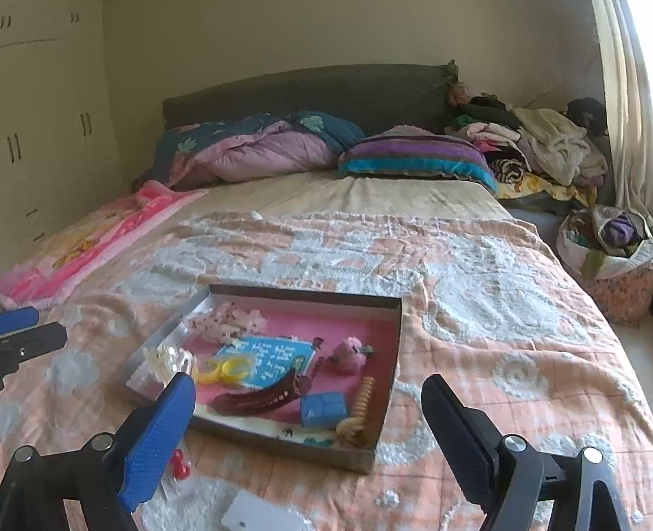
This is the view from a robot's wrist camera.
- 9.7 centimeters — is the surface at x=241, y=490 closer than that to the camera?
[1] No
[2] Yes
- [1]
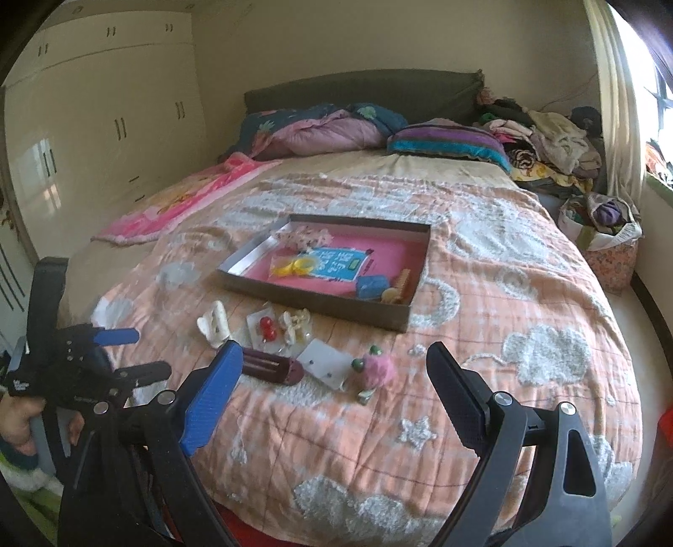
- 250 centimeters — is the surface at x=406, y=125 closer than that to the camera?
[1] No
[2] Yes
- [2]
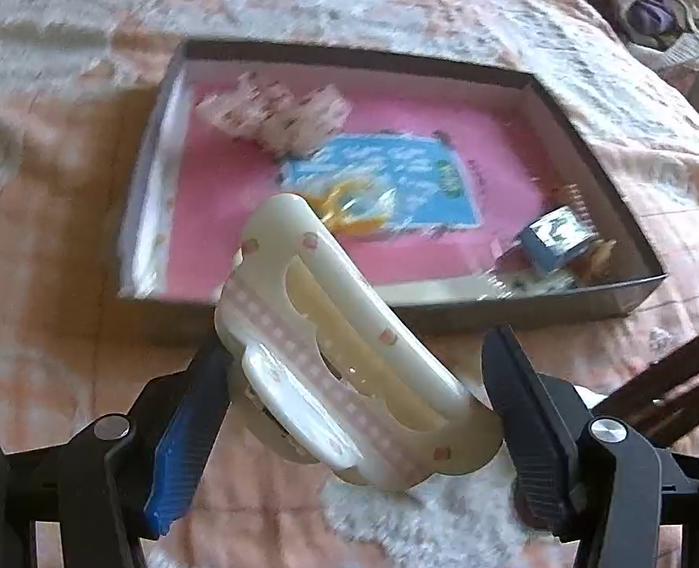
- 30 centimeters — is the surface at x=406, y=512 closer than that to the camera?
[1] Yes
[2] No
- [1]
